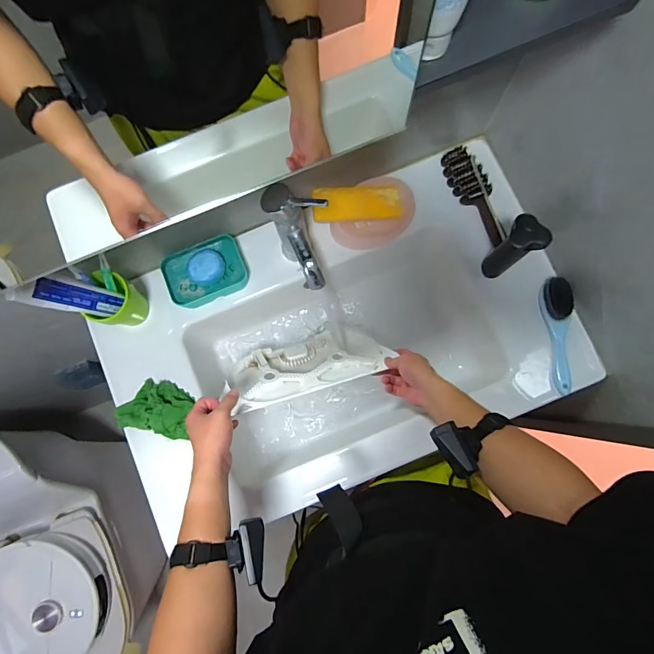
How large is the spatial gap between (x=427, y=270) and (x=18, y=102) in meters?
0.68

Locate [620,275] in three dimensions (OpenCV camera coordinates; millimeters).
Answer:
(417, -71, 565)

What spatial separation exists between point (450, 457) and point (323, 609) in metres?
0.24

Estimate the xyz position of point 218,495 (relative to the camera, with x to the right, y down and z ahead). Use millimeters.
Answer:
(-137, 214, 486)

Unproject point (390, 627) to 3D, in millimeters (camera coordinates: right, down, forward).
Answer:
(48, 227, 284)

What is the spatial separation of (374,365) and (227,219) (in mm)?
358

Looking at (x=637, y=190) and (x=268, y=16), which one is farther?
(x=268, y=16)

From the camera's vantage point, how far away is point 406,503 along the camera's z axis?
0.48m

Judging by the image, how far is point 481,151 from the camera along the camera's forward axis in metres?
0.72

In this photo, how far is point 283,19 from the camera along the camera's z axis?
606 mm

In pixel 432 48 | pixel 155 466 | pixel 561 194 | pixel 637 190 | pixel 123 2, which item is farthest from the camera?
pixel 155 466

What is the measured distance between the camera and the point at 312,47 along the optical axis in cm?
62.9

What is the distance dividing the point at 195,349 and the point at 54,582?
0.69 m

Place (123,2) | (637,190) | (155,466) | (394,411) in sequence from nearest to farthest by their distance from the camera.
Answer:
1. (637,190)
2. (123,2)
3. (155,466)
4. (394,411)

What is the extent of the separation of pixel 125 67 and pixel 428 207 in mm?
535

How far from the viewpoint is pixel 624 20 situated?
429 mm

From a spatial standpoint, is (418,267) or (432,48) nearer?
(432,48)

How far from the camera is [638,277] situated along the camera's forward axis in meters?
0.54

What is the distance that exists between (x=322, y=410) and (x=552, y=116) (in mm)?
596

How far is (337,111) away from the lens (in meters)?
0.74

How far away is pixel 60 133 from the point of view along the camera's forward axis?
1.856 feet

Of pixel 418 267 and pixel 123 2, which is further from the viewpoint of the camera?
pixel 418 267

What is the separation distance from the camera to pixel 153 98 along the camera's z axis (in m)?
0.67
